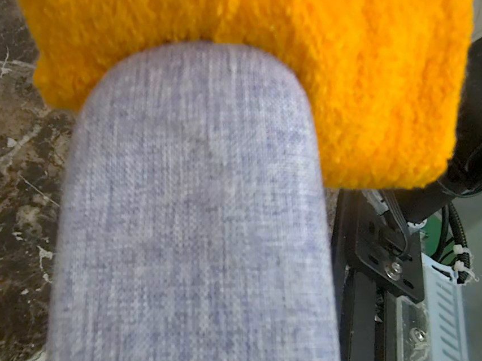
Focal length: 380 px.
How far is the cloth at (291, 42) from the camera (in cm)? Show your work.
Actual span ≈ 10.5 cm
Endpoints: (32, 36), (468, 47)
Span in the image = sqrt((468 - 32)^2 + (47 - 36)^2) = 436 px
Depth = focal length * actual span / span in the image = 380 * 10.5 / 436 = 9.2 cm
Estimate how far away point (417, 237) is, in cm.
34.8
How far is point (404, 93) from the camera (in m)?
0.095
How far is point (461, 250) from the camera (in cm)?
37.9
